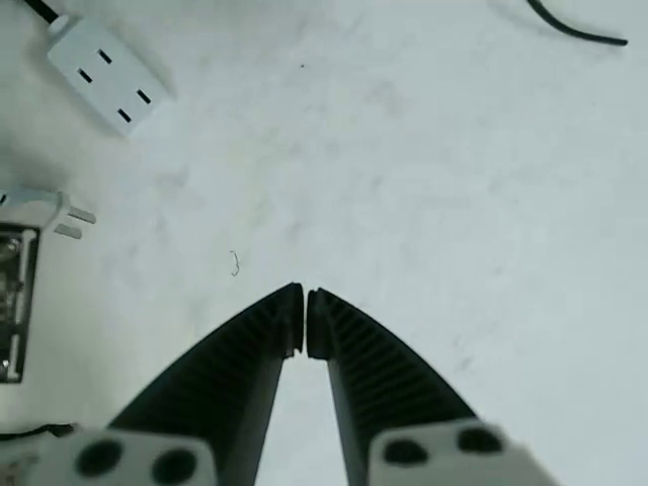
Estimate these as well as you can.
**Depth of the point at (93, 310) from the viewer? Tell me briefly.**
From the viewpoint of this photo, the point at (93, 310) is 9.5 inches away.

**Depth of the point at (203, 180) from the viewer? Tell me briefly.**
From the viewpoint of this photo, the point at (203, 180) is 9.2 inches away.

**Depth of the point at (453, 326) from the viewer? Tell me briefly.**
From the viewpoint of this photo, the point at (453, 326) is 11.1 inches away.

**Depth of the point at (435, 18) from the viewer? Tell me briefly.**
From the viewpoint of this photo, the point at (435, 18) is 9.2 inches away.

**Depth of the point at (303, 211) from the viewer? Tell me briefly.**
From the viewpoint of this photo, the point at (303, 211) is 9.7 inches away.

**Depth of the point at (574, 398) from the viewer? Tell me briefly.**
From the viewpoint of this photo, the point at (574, 398) is 12.4 inches away.

